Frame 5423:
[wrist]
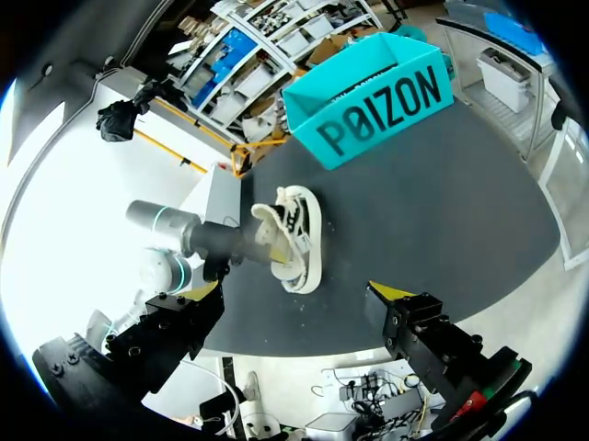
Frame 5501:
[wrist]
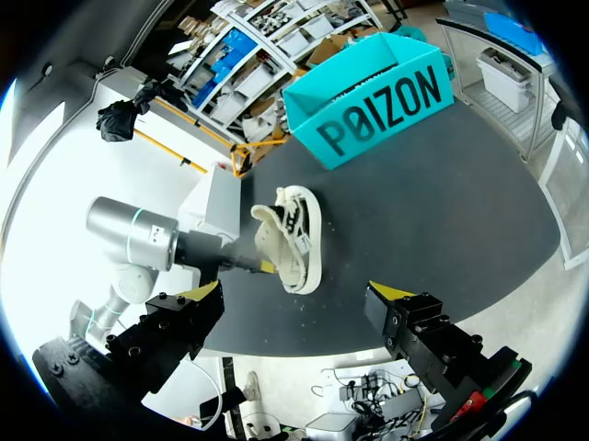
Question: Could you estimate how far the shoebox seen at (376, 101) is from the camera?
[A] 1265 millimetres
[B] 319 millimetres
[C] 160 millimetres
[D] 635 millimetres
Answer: B

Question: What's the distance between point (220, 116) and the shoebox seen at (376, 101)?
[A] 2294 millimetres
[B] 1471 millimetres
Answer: A

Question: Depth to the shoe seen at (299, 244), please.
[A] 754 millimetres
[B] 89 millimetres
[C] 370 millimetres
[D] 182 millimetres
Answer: C

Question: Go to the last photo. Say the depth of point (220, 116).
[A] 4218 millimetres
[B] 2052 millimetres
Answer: B

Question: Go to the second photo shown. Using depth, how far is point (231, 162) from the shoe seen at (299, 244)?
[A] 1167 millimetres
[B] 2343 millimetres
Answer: B

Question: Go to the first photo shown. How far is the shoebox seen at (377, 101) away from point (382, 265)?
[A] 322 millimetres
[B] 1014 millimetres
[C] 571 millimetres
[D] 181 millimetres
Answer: A

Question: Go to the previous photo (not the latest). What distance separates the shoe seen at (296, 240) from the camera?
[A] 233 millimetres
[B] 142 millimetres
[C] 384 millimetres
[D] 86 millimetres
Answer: C

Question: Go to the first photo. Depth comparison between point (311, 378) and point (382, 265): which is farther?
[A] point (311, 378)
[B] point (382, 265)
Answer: A

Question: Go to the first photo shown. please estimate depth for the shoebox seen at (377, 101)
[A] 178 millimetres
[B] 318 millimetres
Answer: B

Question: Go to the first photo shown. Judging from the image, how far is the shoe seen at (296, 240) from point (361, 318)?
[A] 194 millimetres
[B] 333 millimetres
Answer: A

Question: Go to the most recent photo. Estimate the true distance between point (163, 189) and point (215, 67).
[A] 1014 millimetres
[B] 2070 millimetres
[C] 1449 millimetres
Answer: C

